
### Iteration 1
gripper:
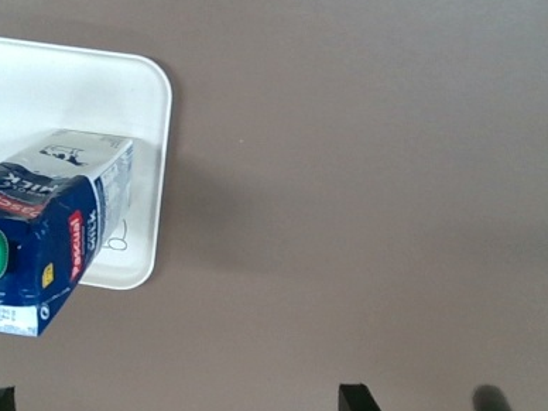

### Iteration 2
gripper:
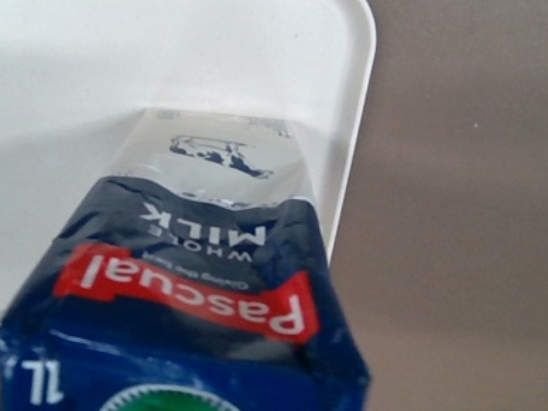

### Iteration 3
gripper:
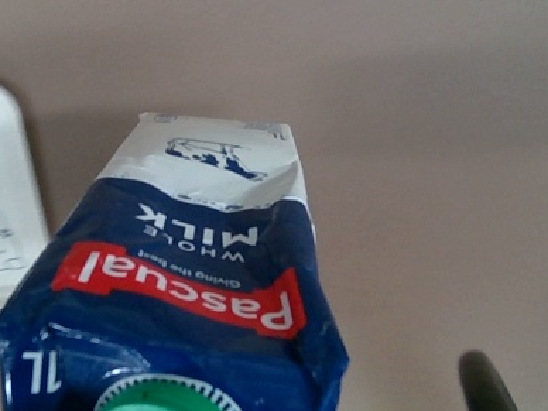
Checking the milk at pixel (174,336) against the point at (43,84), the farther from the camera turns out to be the point at (43,84).
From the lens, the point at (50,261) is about 13.2 centimeters away.
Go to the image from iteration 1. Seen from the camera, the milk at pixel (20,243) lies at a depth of 29.6 centimeters.
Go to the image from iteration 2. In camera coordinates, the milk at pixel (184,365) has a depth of 9.9 centimeters.
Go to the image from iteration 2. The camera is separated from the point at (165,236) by 14.0 centimeters.
